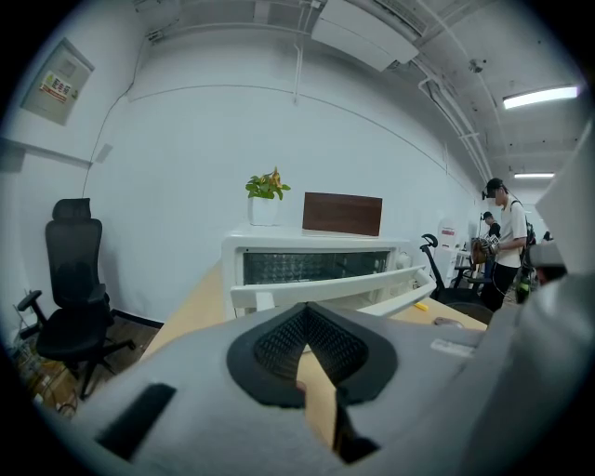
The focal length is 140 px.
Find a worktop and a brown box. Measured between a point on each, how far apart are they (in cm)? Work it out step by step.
Worktop: at (194, 316), depth ≈ 32.0 cm
Brown box: at (342, 213), depth ≈ 34.1 cm
Difference in the image plane ≈ 51.1 cm
Depth difference = 34.1 − 32.0 = 2.1 cm
Total distance = √(difference in the image plane² + depth difference²) = √(51.1² + 2.1²) = 51.1 cm
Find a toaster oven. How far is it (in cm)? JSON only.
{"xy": [316, 248], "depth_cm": 22.2}
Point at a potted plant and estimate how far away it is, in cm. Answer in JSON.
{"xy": [263, 196], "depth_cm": 33.7}
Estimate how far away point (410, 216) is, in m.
1.400
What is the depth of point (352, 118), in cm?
105.5
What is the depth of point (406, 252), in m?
0.311
